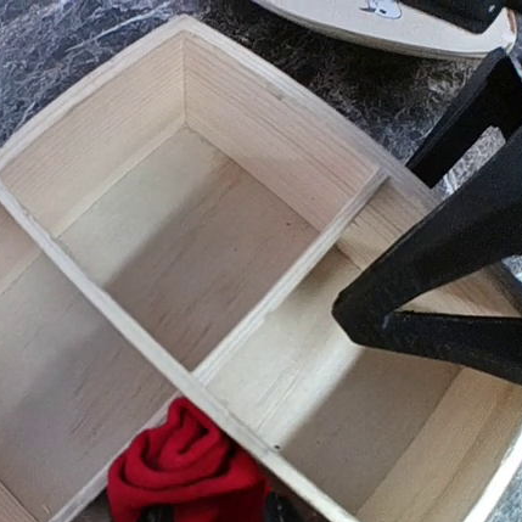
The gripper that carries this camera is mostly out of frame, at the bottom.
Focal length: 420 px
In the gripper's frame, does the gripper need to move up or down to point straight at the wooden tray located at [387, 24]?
up
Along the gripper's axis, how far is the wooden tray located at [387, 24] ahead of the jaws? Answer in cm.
15.2
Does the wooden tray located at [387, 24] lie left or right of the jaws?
right
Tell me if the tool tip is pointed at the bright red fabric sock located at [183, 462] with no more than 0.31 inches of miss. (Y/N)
N
